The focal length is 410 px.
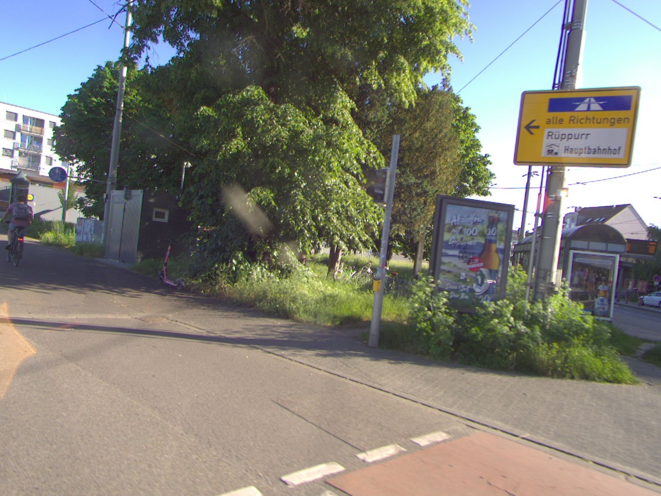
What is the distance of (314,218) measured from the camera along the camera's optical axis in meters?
9.64

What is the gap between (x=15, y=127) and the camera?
6638 centimetres

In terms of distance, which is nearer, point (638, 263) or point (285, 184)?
point (285, 184)

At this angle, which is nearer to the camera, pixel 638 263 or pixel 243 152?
pixel 243 152

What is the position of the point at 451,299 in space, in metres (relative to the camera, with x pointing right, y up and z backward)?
(2.12, -0.87, -7.05)

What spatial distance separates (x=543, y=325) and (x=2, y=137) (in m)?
82.6

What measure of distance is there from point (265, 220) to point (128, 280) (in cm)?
427

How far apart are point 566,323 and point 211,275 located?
8.35 metres

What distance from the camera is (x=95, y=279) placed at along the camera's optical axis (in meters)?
10.6

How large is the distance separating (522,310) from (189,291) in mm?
7672

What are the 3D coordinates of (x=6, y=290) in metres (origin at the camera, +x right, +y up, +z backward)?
(-6.21, -0.78, -7.89)

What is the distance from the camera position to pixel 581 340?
21.7 feet

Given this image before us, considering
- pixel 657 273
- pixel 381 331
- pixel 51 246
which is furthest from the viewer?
pixel 657 273

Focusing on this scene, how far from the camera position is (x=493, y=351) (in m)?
6.48

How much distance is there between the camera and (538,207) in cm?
731

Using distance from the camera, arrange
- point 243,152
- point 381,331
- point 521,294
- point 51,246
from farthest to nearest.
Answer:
1. point 51,246
2. point 243,152
3. point 521,294
4. point 381,331

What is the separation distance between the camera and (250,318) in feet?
26.3

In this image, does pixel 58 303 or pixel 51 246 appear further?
pixel 51 246

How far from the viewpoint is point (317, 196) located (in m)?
9.79

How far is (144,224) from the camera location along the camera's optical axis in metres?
14.2

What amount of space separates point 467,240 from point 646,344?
22.2ft

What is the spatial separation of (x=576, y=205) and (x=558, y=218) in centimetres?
2009

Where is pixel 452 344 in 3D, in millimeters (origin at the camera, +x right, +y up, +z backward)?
(1947, -1480, -6458)
